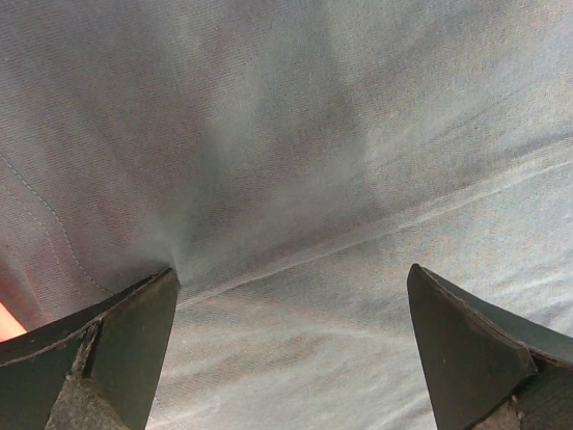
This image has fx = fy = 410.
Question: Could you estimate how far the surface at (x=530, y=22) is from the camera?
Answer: 12.7 cm

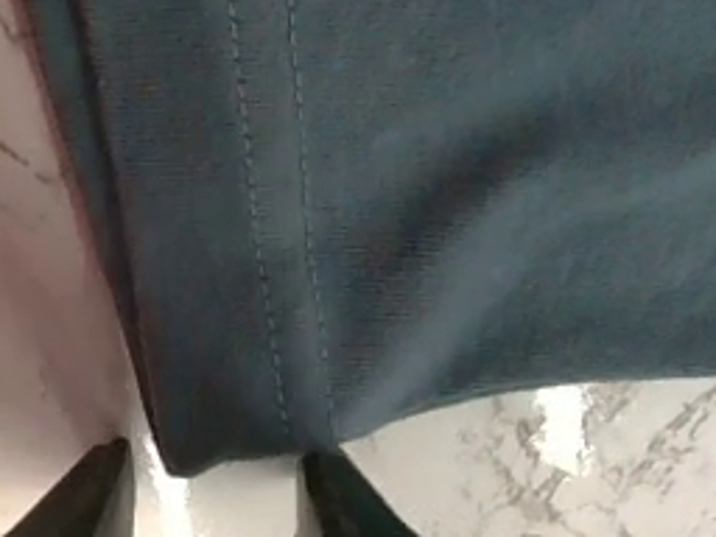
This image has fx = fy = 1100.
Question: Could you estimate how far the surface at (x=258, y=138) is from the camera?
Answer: 12.3 cm

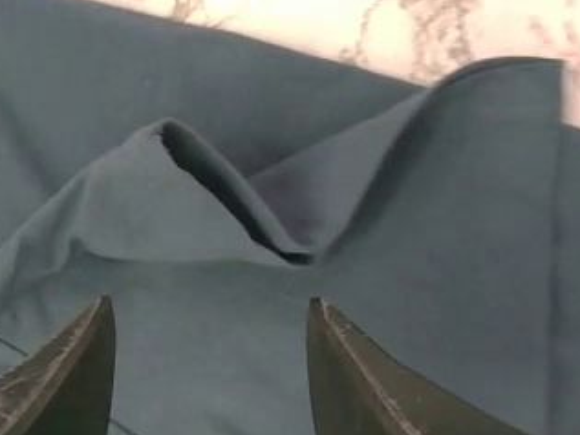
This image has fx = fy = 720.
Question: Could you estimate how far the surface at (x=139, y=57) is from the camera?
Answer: 29.1 cm

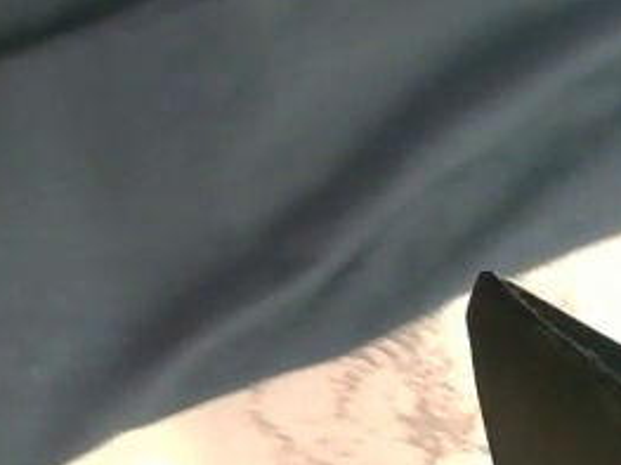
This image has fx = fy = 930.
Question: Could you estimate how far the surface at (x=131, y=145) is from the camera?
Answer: 21.9 cm

